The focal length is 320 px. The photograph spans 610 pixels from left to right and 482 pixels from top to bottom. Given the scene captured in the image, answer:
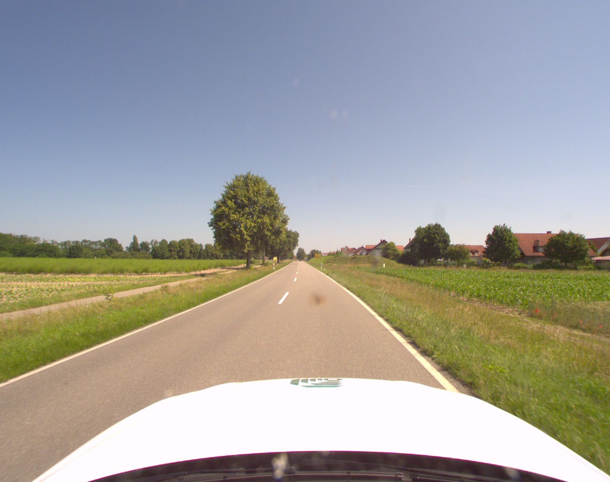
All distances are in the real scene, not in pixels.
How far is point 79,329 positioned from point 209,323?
8.70 ft

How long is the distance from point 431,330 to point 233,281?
56.8ft

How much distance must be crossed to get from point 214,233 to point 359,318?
107ft

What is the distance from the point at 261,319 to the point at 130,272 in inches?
1659

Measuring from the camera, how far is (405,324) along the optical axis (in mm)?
6413

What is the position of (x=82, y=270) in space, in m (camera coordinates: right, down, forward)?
(-29.93, 3.88, 43.26)

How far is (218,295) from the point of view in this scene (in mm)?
14335

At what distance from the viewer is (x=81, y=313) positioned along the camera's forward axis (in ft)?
27.9

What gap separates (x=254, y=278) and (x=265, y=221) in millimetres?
12405

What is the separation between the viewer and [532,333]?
6.70m

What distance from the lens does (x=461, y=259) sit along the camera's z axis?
73.5 metres

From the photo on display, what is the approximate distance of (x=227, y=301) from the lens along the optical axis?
12.3m

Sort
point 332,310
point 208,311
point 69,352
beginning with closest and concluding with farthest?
point 69,352 → point 332,310 → point 208,311

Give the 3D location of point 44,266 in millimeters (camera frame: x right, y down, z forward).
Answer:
(-34618, 3401, 42913)

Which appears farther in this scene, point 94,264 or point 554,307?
point 94,264

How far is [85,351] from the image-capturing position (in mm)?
5727

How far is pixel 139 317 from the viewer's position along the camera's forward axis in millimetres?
8120

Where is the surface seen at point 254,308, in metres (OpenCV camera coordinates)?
(-1.67, 2.18, 10.41)

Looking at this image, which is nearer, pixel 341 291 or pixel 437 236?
pixel 341 291

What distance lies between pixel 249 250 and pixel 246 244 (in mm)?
3815

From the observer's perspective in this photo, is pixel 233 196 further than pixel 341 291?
Yes

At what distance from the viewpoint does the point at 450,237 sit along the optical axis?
3034 inches

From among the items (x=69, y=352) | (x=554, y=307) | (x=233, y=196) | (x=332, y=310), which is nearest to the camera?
(x=69, y=352)
